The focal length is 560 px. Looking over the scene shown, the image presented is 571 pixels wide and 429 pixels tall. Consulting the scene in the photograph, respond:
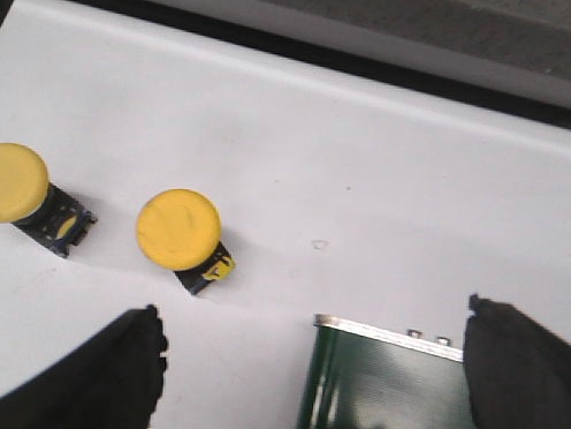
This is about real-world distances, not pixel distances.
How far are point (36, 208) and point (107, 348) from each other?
0.626 feet

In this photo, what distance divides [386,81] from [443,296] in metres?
0.145

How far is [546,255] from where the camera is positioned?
13.08 inches

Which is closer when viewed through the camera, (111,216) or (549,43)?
(549,43)

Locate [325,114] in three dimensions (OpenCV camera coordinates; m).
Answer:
(0.025, -0.064, 0.360)

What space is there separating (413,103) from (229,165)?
0.414ft

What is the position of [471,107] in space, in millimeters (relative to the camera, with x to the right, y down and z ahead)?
(122, -70, 365)

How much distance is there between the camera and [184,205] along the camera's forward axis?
26.2 cm

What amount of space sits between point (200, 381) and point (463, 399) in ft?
0.457

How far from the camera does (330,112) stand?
0.360 metres

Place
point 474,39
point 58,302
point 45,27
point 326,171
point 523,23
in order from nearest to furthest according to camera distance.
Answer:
point 523,23 → point 474,39 → point 58,302 → point 326,171 → point 45,27

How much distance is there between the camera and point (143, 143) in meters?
0.350

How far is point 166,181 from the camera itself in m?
0.343

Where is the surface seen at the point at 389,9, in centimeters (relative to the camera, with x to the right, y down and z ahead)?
(5.5, -10.8, 29.6)

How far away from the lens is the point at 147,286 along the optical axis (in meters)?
0.324

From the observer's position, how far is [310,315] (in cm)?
31.9

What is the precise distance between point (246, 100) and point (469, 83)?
0.144 meters

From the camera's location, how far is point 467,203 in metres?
0.342

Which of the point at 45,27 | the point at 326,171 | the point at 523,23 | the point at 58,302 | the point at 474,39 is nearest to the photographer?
the point at 523,23

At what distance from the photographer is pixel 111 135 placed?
1.152 feet

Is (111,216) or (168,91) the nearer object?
(111,216)

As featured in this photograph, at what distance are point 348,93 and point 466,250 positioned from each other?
125 millimetres

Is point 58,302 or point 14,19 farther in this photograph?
point 14,19
